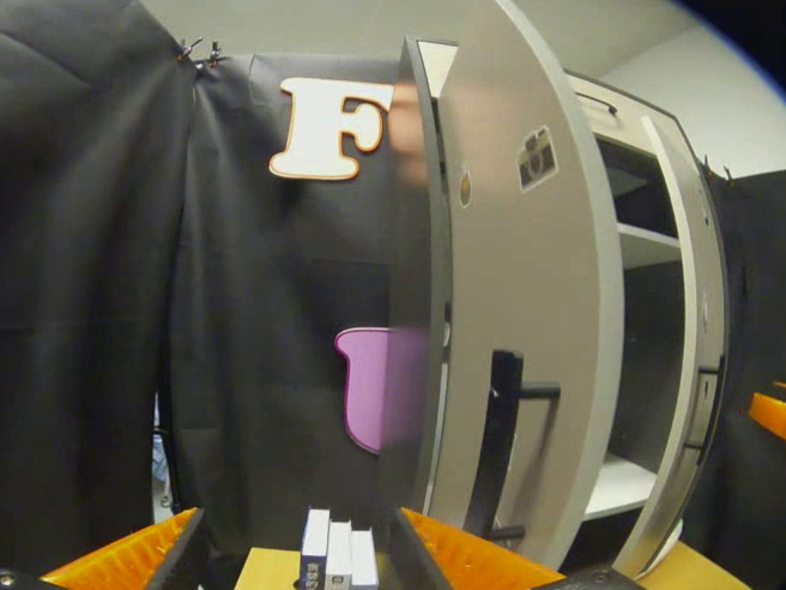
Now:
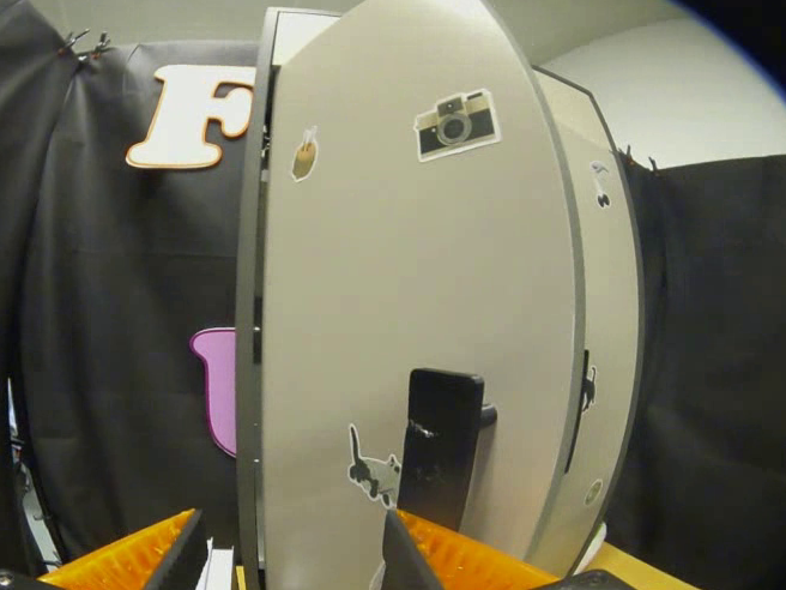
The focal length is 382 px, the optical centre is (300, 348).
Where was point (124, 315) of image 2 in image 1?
[272, 314]
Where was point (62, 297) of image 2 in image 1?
[211, 296]
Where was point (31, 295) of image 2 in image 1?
[180, 293]
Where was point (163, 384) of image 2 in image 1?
[303, 379]
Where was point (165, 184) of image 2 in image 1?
[307, 193]
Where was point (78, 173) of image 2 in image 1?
[218, 178]
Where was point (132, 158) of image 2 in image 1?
[275, 168]
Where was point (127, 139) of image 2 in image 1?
[267, 149]
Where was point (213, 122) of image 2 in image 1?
[347, 136]
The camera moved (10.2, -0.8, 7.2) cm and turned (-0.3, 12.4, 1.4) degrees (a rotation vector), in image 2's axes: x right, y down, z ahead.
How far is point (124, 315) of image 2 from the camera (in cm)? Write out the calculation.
Same point in image 1: (272, 314)
Lens distortion: too large to triangulate
Estimated depth ≈ 62.5 cm
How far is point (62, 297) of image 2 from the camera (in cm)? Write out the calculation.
Same point in image 1: (211, 296)
Lens distortion: too large to triangulate
Estimated depth ≈ 57.7 cm
